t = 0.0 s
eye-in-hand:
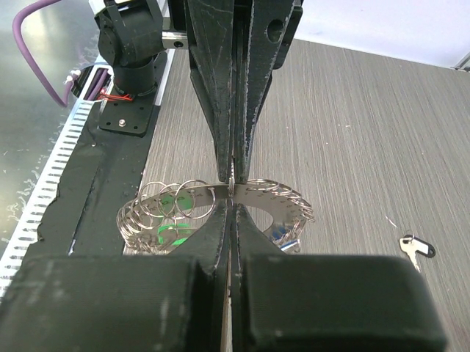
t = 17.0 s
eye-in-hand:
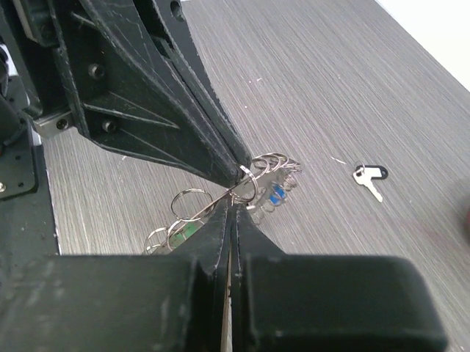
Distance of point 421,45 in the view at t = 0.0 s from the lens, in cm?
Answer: Around 69.6 cm
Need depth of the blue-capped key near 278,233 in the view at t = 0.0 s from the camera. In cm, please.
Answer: Around 20.4 cm
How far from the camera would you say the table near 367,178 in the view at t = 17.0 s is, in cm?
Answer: Around 39.9 cm
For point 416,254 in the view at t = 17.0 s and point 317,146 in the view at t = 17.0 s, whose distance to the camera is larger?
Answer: Point 317,146 in the view at t = 17.0 s
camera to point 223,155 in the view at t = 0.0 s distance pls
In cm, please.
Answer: Around 15.3 cm
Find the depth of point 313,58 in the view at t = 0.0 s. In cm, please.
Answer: Around 60.9 cm
